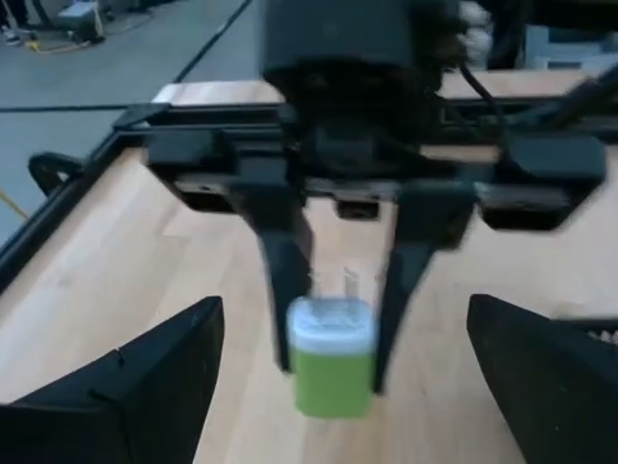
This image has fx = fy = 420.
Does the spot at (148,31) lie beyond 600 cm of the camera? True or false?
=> False.
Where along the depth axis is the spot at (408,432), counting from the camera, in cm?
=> About 24.7 cm.
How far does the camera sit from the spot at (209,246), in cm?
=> About 38.3 cm.
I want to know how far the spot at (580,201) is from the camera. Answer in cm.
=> About 15.7 cm.
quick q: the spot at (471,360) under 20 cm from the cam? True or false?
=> False.
